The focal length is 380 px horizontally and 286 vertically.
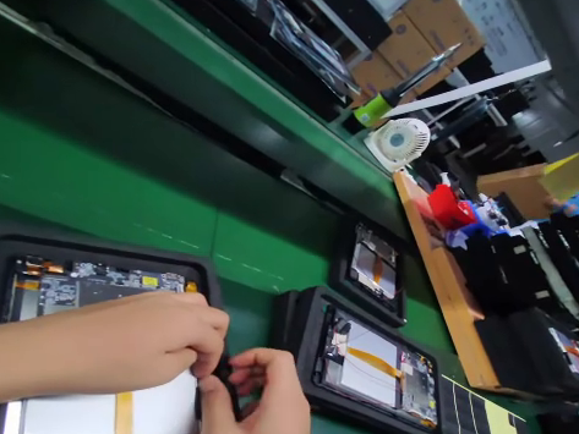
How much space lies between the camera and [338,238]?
24.37 inches

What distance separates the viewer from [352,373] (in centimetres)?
34.0

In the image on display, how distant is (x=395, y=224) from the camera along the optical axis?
878mm

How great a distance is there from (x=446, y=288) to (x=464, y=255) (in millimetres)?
163

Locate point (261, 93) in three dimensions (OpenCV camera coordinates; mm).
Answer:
(-51, -298, 847)

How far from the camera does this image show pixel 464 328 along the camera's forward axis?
2.104 feet

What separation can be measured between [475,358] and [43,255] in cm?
65.8

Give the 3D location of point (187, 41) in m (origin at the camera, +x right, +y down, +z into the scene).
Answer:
(-0.166, -0.362, 0.758)

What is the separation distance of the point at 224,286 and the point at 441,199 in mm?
851

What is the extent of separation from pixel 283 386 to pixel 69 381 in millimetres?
123

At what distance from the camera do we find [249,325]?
359mm

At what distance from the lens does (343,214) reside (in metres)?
0.702

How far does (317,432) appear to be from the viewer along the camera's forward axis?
12.60 inches

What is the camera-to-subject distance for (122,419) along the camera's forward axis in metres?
0.189

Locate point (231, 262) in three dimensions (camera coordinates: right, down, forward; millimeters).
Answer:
(-63, 67, 416)

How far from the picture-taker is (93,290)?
239mm

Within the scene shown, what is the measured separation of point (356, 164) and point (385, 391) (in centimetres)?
77.6
